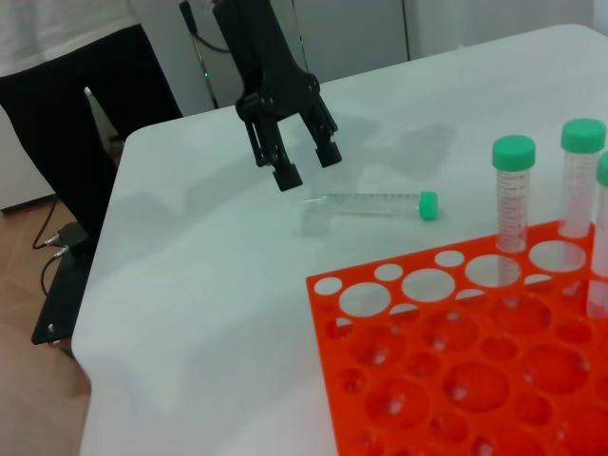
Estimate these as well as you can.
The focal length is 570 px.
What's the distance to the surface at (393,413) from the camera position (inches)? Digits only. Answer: 10.6
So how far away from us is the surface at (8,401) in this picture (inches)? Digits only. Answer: 55.8
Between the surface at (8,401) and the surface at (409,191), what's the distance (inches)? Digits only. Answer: 51.4
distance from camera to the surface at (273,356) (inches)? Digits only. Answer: 15.2
